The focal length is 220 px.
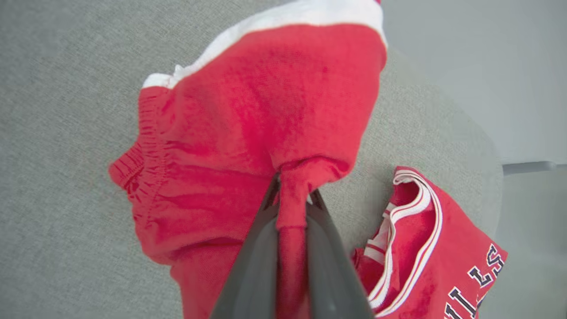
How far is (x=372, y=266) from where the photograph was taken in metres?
0.197

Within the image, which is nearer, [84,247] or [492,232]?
[84,247]

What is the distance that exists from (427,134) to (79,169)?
1.190 ft

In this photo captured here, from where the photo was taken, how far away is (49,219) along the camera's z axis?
5.91 inches

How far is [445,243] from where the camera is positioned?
8.51 inches

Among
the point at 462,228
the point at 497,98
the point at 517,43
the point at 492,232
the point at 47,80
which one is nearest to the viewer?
the point at 47,80

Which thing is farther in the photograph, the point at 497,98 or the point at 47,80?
the point at 497,98

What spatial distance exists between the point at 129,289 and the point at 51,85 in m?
0.165

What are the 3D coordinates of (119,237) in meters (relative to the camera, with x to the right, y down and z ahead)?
(-0.121, 0.060, 0.162)

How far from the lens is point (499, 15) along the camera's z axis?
0.382m

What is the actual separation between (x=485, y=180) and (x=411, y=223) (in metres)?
0.220

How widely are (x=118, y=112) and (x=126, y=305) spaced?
149mm

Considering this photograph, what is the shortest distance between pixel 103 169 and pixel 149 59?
9.5cm

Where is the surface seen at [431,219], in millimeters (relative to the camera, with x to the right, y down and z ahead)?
(147, 59, 208)

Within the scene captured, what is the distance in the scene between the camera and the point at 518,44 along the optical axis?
0.406 meters

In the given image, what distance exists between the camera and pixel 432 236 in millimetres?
205

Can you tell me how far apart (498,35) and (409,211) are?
0.488m

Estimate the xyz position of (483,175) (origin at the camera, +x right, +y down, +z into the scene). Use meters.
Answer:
(0.311, 0.025, 0.322)

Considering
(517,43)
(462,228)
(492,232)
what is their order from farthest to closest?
(517,43) → (492,232) → (462,228)

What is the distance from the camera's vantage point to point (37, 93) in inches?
6.00

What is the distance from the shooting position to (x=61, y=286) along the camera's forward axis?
0.496ft

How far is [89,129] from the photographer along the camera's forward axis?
0.527 feet

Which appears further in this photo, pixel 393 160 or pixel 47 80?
pixel 393 160
